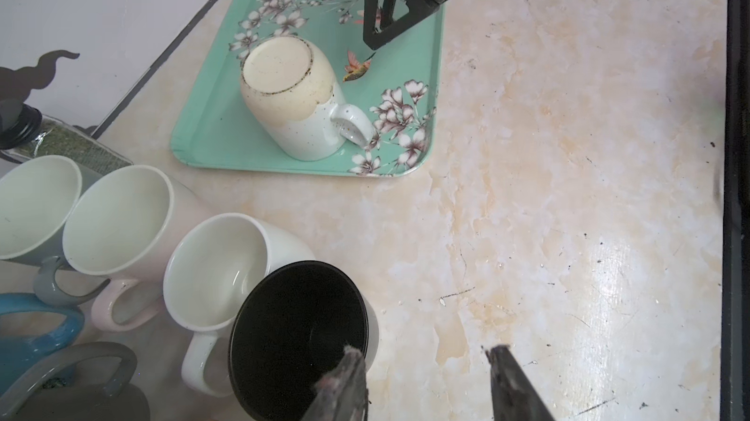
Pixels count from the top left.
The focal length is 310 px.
If the image were flipped top to bottom before planning, on which side, right or left, would the handle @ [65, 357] appear?

left

In a NumPy image array indexed as img[row, col] with row 0 at the top, is the row index of the black cup smaller than that of the mug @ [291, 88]?

no

The arm sets a ruler down so it separates the handle from the mug. Which side of the ruler is the handle on in the image, right or left?

left

